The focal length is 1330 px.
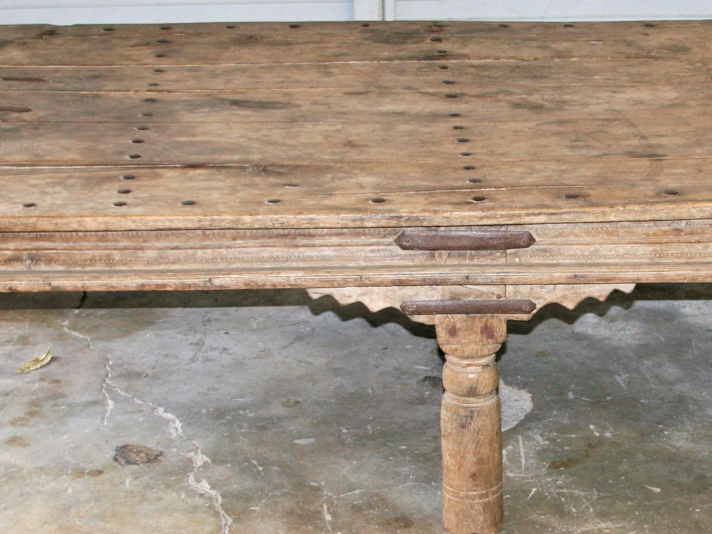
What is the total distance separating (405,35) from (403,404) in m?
1.09

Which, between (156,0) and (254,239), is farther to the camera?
(156,0)

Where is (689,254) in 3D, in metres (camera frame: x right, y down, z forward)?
(0.71, -0.03, 2.79)

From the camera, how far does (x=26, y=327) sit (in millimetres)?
4380

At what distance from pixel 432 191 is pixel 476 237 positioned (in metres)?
0.16

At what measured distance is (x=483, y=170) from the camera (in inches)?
117

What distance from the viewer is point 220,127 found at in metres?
3.34

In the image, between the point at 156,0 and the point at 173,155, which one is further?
the point at 156,0

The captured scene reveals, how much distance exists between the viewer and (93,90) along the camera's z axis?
3.61 m

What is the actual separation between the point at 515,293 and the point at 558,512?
0.64 m

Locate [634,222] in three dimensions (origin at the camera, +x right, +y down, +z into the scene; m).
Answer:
(0.58, -0.09, 2.76)

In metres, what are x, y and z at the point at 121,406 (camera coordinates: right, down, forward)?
(-0.65, 0.39, 3.80)

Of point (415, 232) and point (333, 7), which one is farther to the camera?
point (333, 7)

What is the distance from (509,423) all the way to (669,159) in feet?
3.14

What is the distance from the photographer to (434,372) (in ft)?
13.0

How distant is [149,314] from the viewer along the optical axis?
447cm

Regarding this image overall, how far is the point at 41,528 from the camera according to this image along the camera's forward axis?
10.4ft

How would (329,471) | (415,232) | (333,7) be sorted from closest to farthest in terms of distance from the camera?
(415,232), (329,471), (333,7)

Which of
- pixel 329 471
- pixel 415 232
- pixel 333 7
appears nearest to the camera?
pixel 415 232

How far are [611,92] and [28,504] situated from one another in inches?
70.8

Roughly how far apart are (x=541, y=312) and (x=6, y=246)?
2.00m

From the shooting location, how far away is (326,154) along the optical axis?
313cm

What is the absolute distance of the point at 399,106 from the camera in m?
3.44
